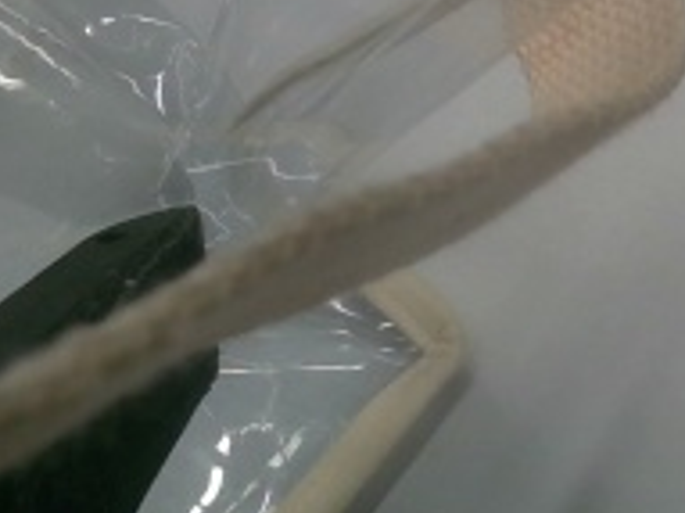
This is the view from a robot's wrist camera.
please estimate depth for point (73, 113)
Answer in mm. 223
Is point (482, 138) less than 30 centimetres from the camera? Yep
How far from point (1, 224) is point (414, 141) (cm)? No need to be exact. 10
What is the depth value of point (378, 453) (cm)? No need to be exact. 15
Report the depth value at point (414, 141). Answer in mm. 215
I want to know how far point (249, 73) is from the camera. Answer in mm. 231
